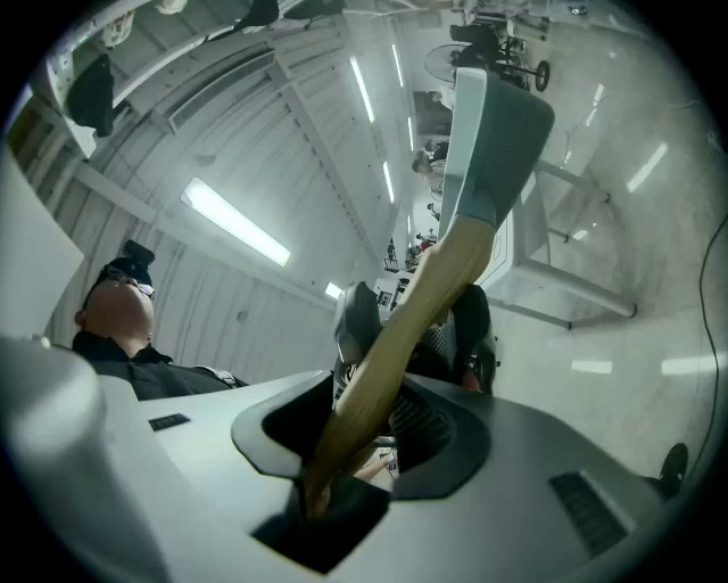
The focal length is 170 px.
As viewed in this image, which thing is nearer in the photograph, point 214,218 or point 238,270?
point 214,218

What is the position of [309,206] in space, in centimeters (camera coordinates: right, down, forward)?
(-81.5, -122.8, 235.7)

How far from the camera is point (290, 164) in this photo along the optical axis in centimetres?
179.8

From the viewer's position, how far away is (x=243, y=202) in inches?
57.49

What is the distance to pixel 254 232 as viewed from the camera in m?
1.336

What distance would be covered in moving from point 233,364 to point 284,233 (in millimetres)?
1825

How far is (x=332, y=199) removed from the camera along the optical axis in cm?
278.0

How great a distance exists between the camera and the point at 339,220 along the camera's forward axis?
3.157 metres

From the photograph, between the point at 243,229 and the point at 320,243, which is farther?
the point at 320,243

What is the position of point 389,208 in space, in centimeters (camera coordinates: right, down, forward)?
(80.5, -257.3, 519.7)

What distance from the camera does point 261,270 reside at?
1709mm

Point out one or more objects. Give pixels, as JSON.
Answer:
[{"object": "handle", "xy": [421, 308]}]

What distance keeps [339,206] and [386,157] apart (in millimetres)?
2239

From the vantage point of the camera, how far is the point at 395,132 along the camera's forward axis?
3.763m

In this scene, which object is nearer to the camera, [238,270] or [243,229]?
[243,229]

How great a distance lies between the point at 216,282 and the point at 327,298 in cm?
200.0

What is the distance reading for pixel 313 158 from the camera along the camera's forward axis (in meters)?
2.087

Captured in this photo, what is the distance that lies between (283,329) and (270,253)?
4.660 feet
